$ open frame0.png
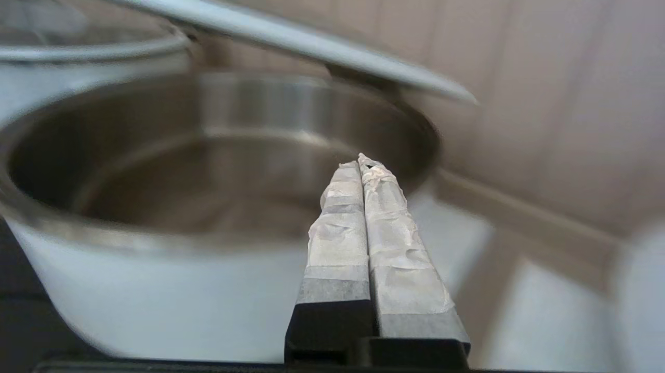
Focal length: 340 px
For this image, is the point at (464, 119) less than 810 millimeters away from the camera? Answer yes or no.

Yes

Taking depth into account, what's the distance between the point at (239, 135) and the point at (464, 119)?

Roughly 269 millimeters

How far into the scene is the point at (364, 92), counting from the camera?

Roughly 365 millimeters

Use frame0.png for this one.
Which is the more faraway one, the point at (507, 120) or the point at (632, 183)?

The point at (507, 120)

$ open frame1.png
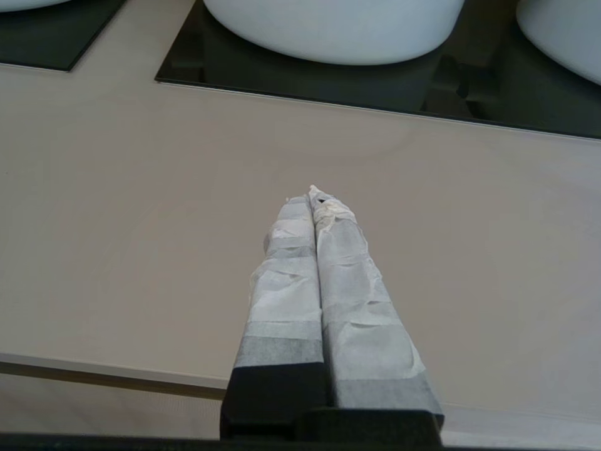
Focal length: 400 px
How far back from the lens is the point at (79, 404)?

Roughly 209 millimeters

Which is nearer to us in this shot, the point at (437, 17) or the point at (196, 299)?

The point at (196, 299)

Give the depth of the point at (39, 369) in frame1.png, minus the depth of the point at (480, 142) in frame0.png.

-157 millimeters

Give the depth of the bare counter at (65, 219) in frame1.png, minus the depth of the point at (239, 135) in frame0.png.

-146 millimeters

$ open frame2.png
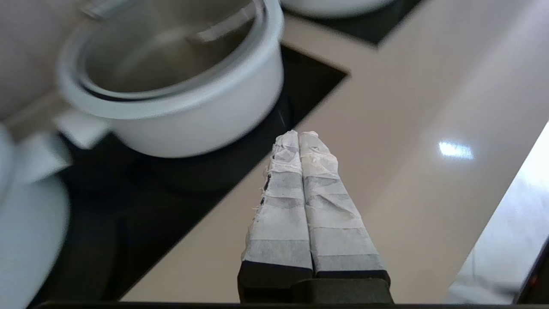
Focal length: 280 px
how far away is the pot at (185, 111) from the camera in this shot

Roughly 367 millimeters

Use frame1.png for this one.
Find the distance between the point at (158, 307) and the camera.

Roughly 242 millimeters

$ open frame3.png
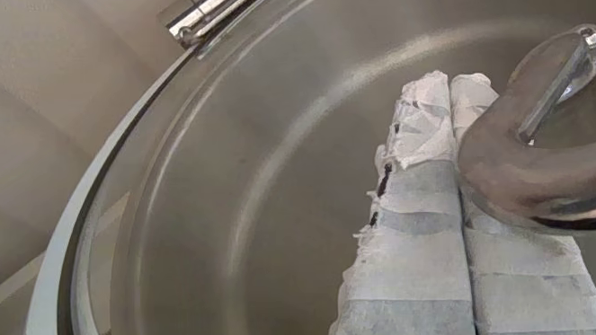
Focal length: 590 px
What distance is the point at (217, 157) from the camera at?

Roughly 365 millimeters

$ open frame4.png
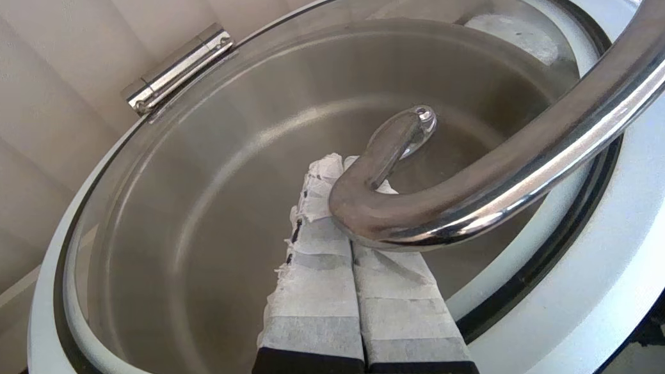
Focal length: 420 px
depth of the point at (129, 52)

Roughly 391 millimeters

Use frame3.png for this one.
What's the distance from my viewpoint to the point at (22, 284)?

Roughly 470 millimeters

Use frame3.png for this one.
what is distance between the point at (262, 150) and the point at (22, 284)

Roughly 215 millimeters

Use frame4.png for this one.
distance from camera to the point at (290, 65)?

Roughly 368 millimeters

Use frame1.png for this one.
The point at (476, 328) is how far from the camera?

Roughly 256 millimeters

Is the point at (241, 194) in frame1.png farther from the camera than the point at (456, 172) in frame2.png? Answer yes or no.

No

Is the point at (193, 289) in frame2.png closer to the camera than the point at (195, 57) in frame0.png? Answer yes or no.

Yes

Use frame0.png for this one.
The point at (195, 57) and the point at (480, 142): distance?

Roughly 484 millimeters

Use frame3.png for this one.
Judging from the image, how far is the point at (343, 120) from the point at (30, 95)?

Roughly 217 millimeters

